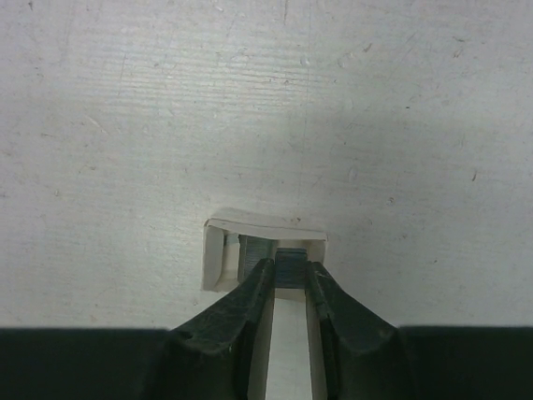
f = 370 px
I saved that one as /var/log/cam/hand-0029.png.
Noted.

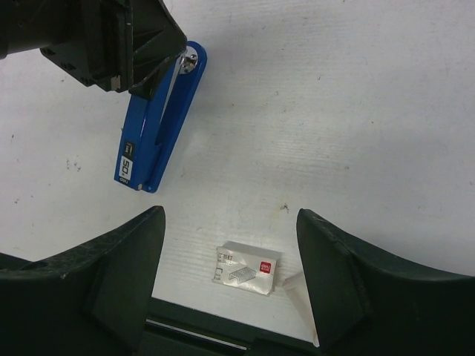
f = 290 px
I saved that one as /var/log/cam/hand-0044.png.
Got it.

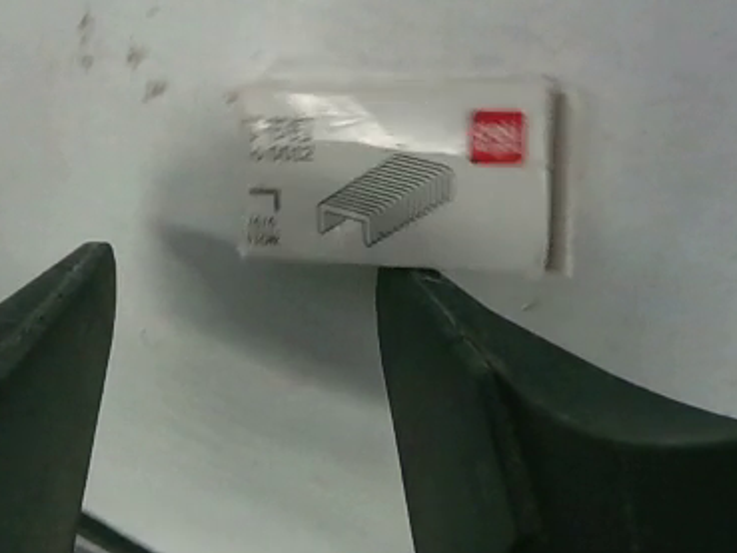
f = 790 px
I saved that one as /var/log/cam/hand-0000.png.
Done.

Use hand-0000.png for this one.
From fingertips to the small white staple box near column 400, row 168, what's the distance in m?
Roughly 0.038 metres.
